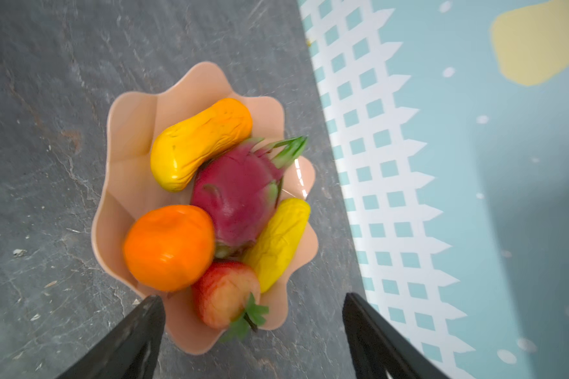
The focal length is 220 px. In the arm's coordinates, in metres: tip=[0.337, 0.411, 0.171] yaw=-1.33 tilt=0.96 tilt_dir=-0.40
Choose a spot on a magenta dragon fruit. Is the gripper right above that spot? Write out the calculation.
Magenta dragon fruit: at (238, 182)
Going straight down, the gripper lands at: (181, 286)
Offset right in the image ~ 0.049 m
Offset up in the image ~ 0.078 m
Image right, in the arm's axes = (cos(yaw), sin(yaw)) = (cos(-1.33), sin(-1.33)) = (0.238, -0.971)
Image up, in the arm's axes = (-sin(yaw), cos(yaw)) = (0.971, 0.238)
Move = offset right * image right + offset up * image up = 0.049 * (0.238, -0.971) + 0.078 * (0.971, 0.238) = (0.087, -0.029) m
New position = tip + move = (0.337, 0.411) + (0.087, -0.029) = (0.424, 0.382) m
Length of the move = sqrt(0.087**2 + (-0.029)**2) = 0.092 m
Lined up (within 0.02 m)? 0.092 >= 0.02, so no
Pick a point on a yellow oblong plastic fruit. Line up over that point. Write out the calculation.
Yellow oblong plastic fruit: at (199, 138)
Going straight down, the gripper lands at: (181, 286)
Offset right in the image ~ 0.017 m
Offset up in the image ~ 0.114 m
Image right, in the arm's axes = (cos(yaw), sin(yaw)) = (cos(-1.33), sin(-1.33)) = (0.238, -0.971)
Image up, in the arm's axes = (-sin(yaw), cos(yaw)) = (0.971, 0.238)
Move = offset right * image right + offset up * image up = 0.017 * (0.238, -0.971) + 0.114 * (0.971, 0.238) = (0.115, 0.011) m
New position = tip + move = (0.337, 0.411) + (0.115, 0.011) = (0.452, 0.422) m
Length of the move = sqrt(0.115**2 + 0.011**2) = 0.116 m
Lined up before moving (within 0.02 m)? 0.116 >= 0.02, so no
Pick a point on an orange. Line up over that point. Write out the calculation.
Orange: at (169, 245)
Going straight down, the gripper lands at: (181, 286)
Offset right in the image ~ -0.012 m
Offset up in the image ~ 0.025 m
Image right, in the arm's axes = (cos(yaw), sin(yaw)) = (cos(-1.33), sin(-1.33)) = (0.238, -0.971)
Image up, in the arm's axes = (-sin(yaw), cos(yaw)) = (0.971, 0.238)
Move = offset right * image right + offset up * image up = -0.012 * (0.238, -0.971) + 0.025 * (0.971, 0.238) = (0.021, 0.018) m
New position = tip + move = (0.337, 0.411) + (0.021, 0.018) = (0.358, 0.429) m
Length of the move = sqrt(0.021**2 + 0.018**2) = 0.028 m
Lined up before moving (within 0.02 m)? 0.028 >= 0.02, so no
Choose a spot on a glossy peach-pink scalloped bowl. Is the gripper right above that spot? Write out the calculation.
Glossy peach-pink scalloped bowl: at (143, 113)
Going straight down, the gripper lands at: (181, 286)
Offset right in the image ~ -0.028 m
Offset up in the image ~ 0.127 m
Image right, in the arm's axes = (cos(yaw), sin(yaw)) = (cos(-1.33), sin(-1.33)) = (0.238, -0.971)
Image up, in the arm's axes = (-sin(yaw), cos(yaw)) = (0.971, 0.238)
Move = offset right * image right + offset up * image up = -0.028 * (0.238, -0.971) + 0.127 * (0.971, 0.238) = (0.117, 0.057) m
New position = tip + move = (0.337, 0.411) + (0.117, 0.057) = (0.454, 0.468) m
Length of the move = sqrt(0.117**2 + 0.057**2) = 0.130 m
Lined up (within 0.02 m)? 0.130 >= 0.02, so no
